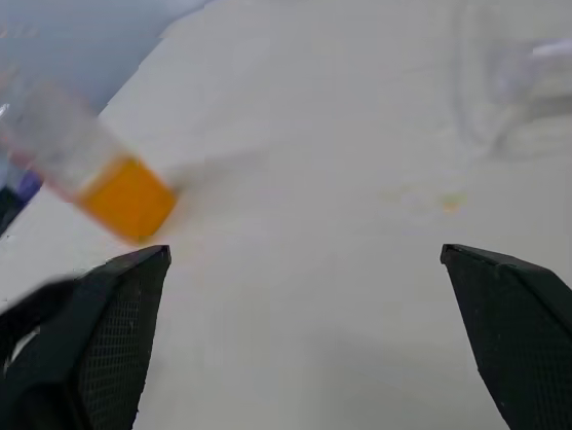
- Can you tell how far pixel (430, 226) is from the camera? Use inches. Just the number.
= 8
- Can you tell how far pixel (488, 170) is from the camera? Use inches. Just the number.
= 8
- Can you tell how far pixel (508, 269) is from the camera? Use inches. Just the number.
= 3
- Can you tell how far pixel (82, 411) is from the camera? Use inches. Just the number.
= 2
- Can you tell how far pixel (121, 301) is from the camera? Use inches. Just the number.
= 3
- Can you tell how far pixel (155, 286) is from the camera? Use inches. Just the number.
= 4
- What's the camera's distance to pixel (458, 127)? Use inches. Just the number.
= 9
